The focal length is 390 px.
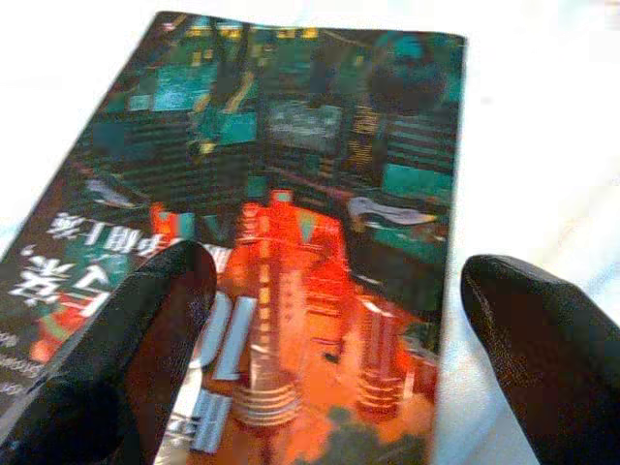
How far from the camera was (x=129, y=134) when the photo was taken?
0.155 metres

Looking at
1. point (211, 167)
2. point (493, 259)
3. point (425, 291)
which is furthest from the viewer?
point (211, 167)

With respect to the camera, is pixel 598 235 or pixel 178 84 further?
pixel 178 84

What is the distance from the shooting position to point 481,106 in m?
0.145

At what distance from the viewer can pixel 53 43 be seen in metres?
0.205

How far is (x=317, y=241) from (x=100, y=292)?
6.8 cm

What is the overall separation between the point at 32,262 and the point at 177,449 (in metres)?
0.079

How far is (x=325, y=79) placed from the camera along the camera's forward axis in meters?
0.160

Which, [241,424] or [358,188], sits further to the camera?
[358,188]

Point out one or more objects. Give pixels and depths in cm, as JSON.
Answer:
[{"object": "book", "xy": [290, 184], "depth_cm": 13.4}]

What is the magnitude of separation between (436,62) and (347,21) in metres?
0.050

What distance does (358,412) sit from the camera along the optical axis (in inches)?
3.94

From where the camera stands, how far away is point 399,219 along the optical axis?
0.407ft

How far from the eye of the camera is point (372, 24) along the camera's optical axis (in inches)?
7.03

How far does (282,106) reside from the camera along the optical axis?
6.05 inches

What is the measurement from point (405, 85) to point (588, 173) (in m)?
0.070

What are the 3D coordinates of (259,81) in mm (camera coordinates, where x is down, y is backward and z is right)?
(-61, -163, -21)

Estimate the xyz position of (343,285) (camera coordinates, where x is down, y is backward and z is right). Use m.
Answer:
(0.016, -0.116, 0.010)
